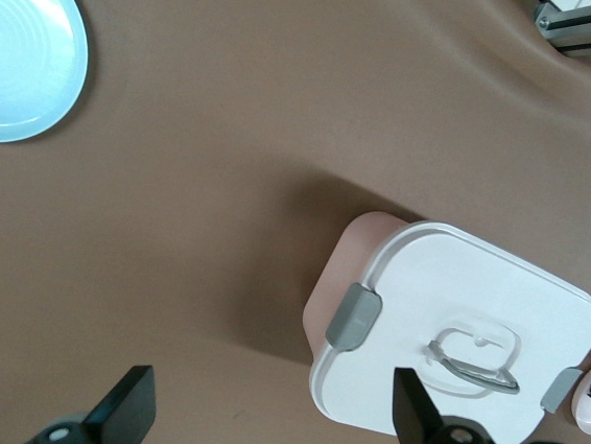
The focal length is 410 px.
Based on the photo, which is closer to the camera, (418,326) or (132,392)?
(132,392)

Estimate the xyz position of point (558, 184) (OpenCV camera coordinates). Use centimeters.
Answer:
(38.2, -5.5, 58.3)

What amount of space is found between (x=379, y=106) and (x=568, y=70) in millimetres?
258

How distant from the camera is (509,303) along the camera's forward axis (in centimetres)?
42.6

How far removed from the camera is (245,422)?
22.81 inches

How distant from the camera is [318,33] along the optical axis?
449 mm

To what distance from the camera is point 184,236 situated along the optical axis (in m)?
0.48

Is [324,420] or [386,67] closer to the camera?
[386,67]

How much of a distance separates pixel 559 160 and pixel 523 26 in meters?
0.20

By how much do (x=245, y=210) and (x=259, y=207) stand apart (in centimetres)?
1.7

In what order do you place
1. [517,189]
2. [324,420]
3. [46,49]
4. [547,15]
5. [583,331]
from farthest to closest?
[324,420] > [517,189] > [547,15] > [583,331] > [46,49]

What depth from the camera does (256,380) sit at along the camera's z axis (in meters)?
0.56

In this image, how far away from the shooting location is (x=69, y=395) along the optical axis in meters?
0.50

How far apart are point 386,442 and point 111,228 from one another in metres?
0.55

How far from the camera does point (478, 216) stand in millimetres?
568

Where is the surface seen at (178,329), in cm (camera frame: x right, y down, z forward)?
(-15.0, 13.7, 51.2)

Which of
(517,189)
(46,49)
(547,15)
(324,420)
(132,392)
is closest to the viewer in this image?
(132,392)

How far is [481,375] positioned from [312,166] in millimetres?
306

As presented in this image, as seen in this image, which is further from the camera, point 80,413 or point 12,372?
point 80,413

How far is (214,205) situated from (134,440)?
0.36m

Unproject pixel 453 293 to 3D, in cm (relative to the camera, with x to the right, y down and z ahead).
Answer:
(15.9, 7.2, 40.3)

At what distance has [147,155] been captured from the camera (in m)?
0.44

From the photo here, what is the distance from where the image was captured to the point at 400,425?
5.32 inches
